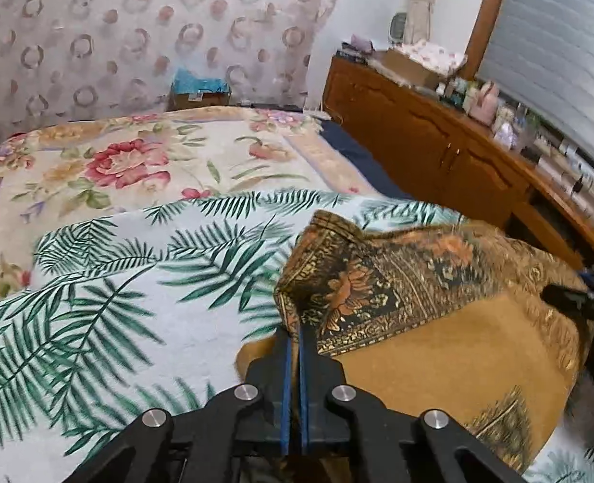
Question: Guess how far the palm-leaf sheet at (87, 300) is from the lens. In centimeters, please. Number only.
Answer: 15.0

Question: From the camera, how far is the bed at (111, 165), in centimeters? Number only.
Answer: 71.2

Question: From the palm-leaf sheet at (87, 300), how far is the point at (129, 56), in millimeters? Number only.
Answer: 1705

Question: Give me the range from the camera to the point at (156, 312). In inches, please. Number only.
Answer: 6.3

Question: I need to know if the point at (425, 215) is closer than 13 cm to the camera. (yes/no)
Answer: No

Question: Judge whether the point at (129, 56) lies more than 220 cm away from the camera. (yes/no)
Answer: No

